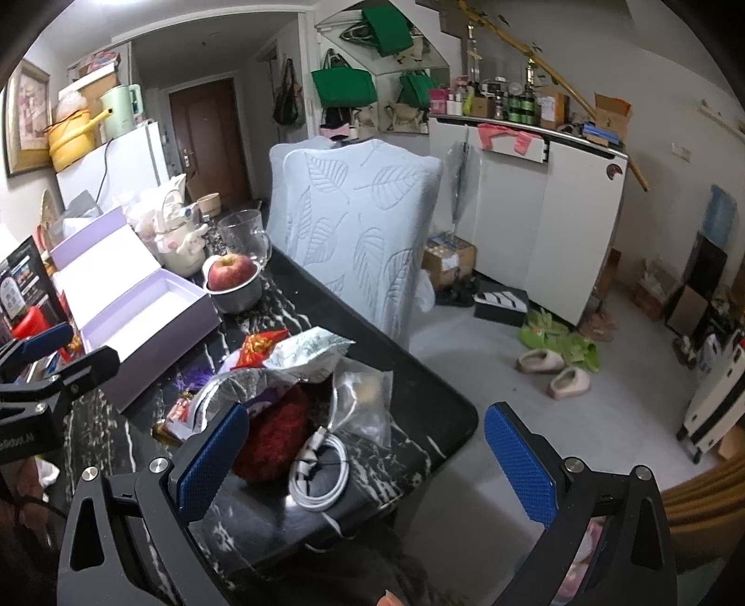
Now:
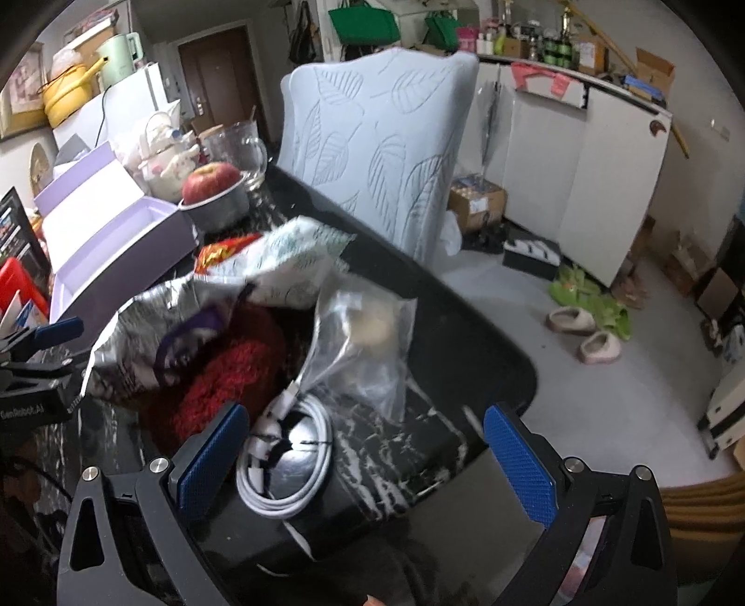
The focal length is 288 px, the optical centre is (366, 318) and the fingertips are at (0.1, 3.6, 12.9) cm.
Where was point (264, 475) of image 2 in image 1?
[306, 484]
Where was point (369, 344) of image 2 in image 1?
[367, 402]
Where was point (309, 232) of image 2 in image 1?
[325, 338]
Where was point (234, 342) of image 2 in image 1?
[282, 405]
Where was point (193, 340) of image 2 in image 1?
[259, 406]
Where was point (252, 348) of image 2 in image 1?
[293, 407]
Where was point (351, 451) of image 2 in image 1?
[360, 466]
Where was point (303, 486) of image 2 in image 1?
[332, 489]
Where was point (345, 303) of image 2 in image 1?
[351, 379]
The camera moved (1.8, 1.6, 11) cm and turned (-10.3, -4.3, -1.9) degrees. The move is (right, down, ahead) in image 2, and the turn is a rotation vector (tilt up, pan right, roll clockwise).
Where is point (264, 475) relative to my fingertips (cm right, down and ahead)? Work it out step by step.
Same point in image 1: (306, 484)
Lens distortion: large, but it mostly cancels out here
Corrected for the turn = (306, 484) rotated by (10.3, 4.3, 1.9) degrees = (328, 418)
Disparity in x = 328 - 264 = 64 px
Pixels from centre = 328 - 366 = -38 px
Depth = (focal length × move right - pixels from centre × move ahead) / disparity = (288 × 1.8 - (-38) × 11) / 64 = (518.4 - (-418)) / 64 = 936.4 / 64 = 14.6 cm
Right of the camera ≈ -6.1 cm
Down from the camera ≈ 9.4 cm
Offset = (right, down, depth) - fingertips = (-6.1, 9.4, 14.6) - (0.1, 3.6, 12.9) = (-6.2, 5.8, 1.7) cm
Between the fingers? no
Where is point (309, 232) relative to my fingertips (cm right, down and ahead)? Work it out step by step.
Same point in image 1: (325, 338)
Lens distortion: small
Corrected for the turn = (325, 338) rotated by (10.3, 4.3, 1.9) degrees = (347, 285)
Disparity in y = 285 - 232 = 53 px
Pixels from centre = 285 - 318 = -33 px
Depth = (focal length × move down - pixels from centre × move ahead) / disparity = (288 × 1.6 - (-33) × 11) / 53 = (460.8 - (-363)) / 53 = 823.8 / 53 = 15.5 cm
Right of the camera ≈ -3.2 cm
Down from the camera ≈ -4.8 cm
Offset = (right, down, depth) - fingertips = (-3.2, -4.8, 15.5) - (0.1, 3.6, 12.9) = (-3.3, -8.4, 2.6) cm
Between the fingers? no
